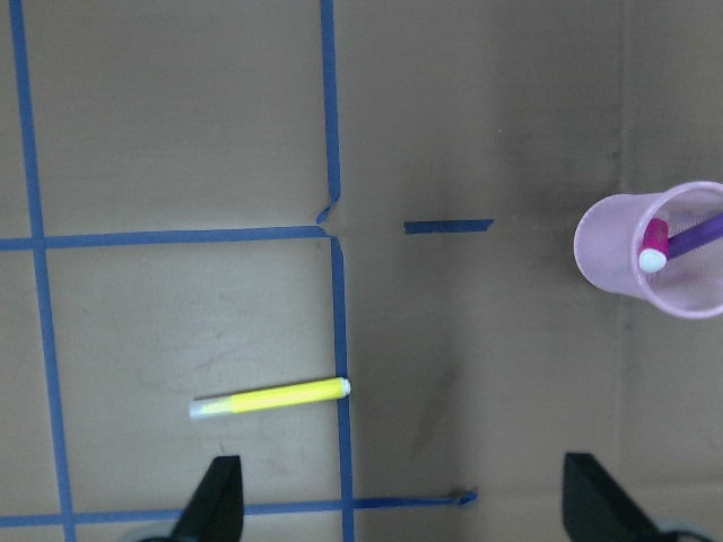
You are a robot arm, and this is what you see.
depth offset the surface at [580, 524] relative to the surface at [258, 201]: -0.290 m
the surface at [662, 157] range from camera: 0.431 m
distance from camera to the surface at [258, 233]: 0.426 m
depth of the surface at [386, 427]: 0.448 m
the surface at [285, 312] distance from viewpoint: 0.434 m
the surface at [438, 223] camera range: 0.431 m
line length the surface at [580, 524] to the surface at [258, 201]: 0.345 m
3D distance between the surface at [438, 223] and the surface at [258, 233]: 0.148 m
